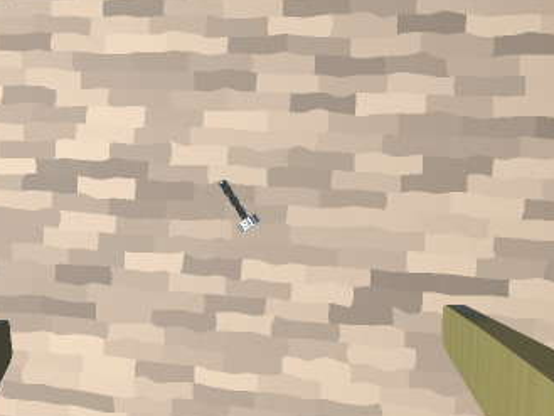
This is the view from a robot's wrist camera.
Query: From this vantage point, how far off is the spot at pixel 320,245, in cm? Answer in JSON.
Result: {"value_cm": 27.1}
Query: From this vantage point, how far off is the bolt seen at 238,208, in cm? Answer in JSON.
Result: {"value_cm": 26.7}
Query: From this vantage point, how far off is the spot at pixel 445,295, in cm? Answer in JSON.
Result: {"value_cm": 26.8}
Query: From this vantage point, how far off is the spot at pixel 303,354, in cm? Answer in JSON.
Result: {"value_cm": 27.5}
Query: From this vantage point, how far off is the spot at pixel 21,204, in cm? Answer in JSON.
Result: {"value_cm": 28.4}
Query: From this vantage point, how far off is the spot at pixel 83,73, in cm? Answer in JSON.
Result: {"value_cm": 27.7}
